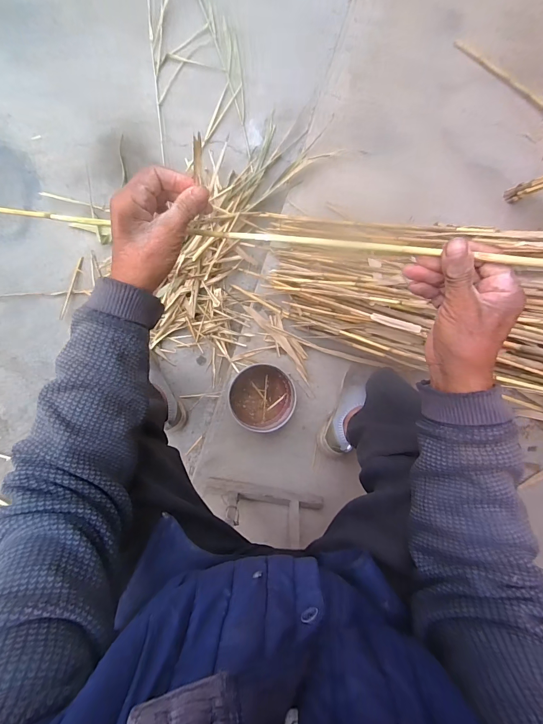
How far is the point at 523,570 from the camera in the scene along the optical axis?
0.305 m

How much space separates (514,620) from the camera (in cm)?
28.4

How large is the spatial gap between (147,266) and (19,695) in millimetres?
309

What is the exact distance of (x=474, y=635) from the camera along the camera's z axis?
0.283 meters

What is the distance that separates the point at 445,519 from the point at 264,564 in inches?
7.11

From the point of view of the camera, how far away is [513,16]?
929 mm

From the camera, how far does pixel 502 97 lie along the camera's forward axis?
0.919m

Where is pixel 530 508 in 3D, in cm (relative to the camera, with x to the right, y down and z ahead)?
(75.8, 43.2, 100.0)

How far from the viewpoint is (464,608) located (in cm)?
30.7

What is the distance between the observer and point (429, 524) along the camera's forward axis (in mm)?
342

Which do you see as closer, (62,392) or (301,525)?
(62,392)

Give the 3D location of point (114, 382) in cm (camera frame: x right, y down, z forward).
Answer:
(-15.5, 2.1, 32.6)

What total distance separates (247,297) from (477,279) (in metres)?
0.612

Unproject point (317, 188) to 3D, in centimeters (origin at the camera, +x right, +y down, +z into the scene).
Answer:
(11.7, -44.7, 86.3)

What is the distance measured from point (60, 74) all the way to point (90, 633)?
1.147 m

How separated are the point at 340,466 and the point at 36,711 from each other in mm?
766

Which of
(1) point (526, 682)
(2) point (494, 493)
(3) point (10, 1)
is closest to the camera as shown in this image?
(1) point (526, 682)

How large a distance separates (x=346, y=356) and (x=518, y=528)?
1.878 feet

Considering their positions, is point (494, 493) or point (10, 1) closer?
point (494, 493)

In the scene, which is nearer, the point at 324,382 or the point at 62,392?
the point at 62,392

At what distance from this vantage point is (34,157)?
812mm

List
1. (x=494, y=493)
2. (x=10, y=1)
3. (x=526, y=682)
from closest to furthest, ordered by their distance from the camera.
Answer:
(x=526, y=682)
(x=494, y=493)
(x=10, y=1)

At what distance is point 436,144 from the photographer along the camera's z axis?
889 millimetres
